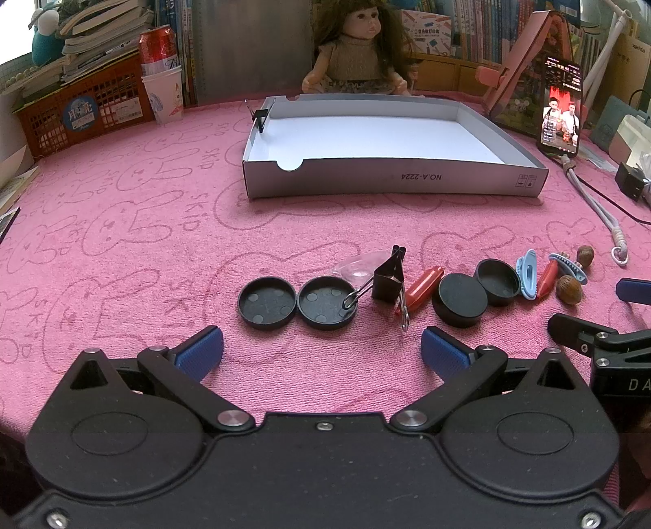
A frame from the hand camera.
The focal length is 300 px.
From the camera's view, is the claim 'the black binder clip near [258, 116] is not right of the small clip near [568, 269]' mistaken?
no
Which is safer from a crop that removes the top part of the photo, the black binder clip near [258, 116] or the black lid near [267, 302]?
the black lid
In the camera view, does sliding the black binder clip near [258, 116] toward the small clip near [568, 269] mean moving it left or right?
right
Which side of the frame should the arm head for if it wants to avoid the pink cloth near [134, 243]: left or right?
right
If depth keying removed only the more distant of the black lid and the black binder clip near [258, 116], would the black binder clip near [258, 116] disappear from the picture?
yes
